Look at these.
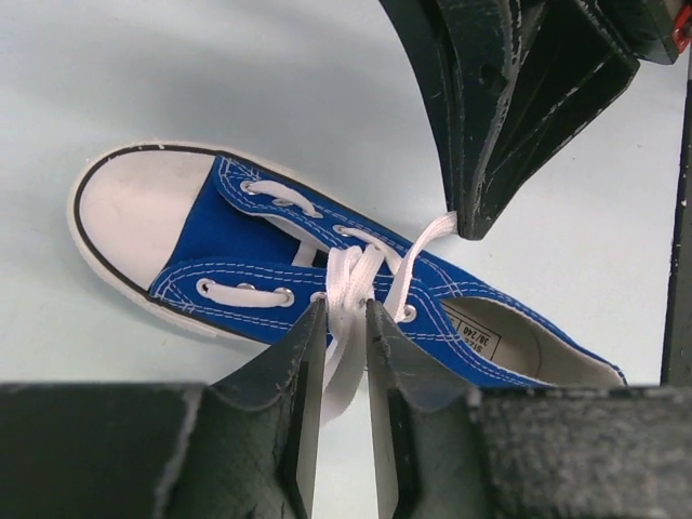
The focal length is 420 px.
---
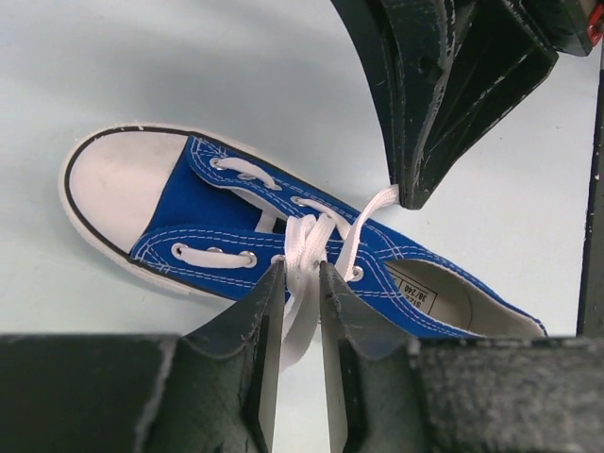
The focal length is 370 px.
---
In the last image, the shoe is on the left.
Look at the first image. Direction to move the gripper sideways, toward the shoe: left.
